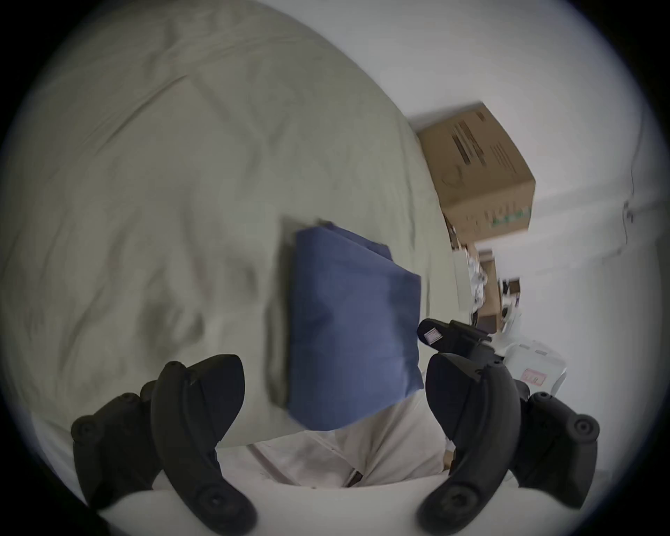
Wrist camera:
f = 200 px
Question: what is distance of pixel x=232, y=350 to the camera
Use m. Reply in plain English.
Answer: Pixel x=232, y=350 appears at a camera distance of 0.124 meters.

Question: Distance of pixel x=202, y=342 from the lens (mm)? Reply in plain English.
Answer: From where the picture was taken, pixel x=202, y=342 is about 109 millimeters away.

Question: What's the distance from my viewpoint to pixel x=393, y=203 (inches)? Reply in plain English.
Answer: The range from the camera to pixel x=393, y=203 is 14.9 inches.

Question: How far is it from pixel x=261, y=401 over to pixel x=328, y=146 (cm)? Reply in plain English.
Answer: Measured in 3D, the distance from pixel x=261, y=401 to pixel x=328, y=146 is 31.9 centimeters.

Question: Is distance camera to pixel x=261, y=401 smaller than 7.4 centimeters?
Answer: No

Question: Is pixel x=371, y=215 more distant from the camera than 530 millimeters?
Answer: No

